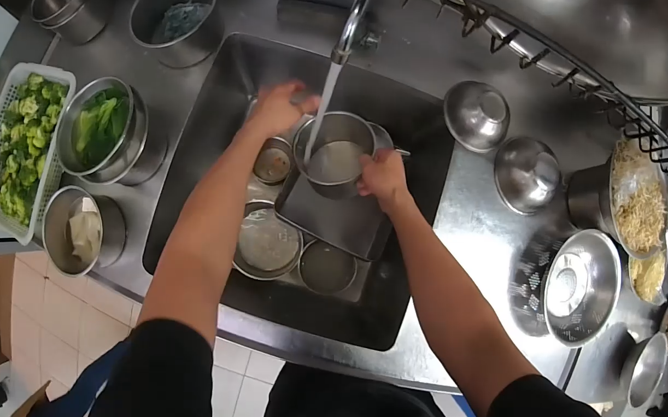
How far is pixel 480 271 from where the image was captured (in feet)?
2.555

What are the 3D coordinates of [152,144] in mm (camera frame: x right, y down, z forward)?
(-344, -118, 561)

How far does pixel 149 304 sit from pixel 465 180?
575mm

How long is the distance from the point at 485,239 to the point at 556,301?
28.4cm

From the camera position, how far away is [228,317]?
57.1cm

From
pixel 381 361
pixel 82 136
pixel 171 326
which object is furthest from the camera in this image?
pixel 381 361

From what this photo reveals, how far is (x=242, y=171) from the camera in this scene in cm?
45.1

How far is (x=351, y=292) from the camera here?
90.8cm

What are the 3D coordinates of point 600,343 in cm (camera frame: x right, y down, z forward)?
(69.6, 36.3, 62.4)

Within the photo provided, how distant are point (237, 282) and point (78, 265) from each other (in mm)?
381

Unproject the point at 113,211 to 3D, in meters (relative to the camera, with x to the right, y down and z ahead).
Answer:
(-0.423, 0.008, 0.545)

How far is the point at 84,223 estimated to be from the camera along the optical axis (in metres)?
0.523

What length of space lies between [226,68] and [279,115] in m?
0.240

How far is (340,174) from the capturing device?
73.2 cm

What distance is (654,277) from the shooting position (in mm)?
535

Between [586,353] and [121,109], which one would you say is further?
[586,353]

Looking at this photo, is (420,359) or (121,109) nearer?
(121,109)

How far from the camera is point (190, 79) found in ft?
1.945

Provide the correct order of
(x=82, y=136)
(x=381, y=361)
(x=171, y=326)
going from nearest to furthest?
(x=171, y=326) < (x=82, y=136) < (x=381, y=361)

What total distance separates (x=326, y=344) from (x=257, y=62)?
26.16 inches

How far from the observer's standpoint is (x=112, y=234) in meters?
0.539

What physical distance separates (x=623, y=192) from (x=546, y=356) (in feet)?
1.359

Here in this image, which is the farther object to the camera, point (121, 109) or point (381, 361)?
point (381, 361)
